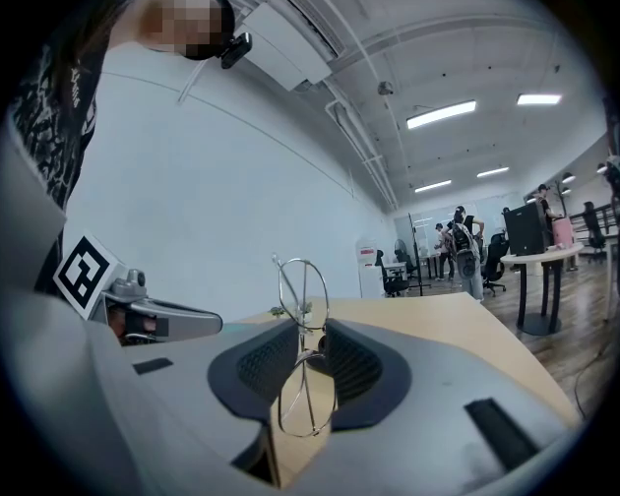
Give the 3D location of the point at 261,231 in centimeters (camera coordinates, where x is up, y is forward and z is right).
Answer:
(10.7, 95.3, -32.4)

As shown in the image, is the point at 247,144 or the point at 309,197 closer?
the point at 247,144

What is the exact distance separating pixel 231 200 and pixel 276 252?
45.0cm

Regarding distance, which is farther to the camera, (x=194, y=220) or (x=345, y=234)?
(x=345, y=234)

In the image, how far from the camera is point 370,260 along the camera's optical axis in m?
2.176

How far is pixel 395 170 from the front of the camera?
4.190 m

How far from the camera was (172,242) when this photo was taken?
0.534m

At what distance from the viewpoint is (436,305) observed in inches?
20.37

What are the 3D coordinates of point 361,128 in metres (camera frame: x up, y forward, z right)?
(1.734, 1.724, 0.754)

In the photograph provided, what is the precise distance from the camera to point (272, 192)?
107.8 cm

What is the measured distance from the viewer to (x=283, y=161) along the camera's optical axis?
1240 millimetres

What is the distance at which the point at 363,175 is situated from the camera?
3.618m

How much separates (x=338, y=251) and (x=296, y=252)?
0.724 m

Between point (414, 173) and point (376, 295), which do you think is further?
point (414, 173)

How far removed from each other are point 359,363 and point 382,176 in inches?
154.88

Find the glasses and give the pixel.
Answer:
(303, 289)

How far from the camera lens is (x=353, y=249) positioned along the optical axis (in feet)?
7.230

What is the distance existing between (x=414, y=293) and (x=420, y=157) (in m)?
3.915
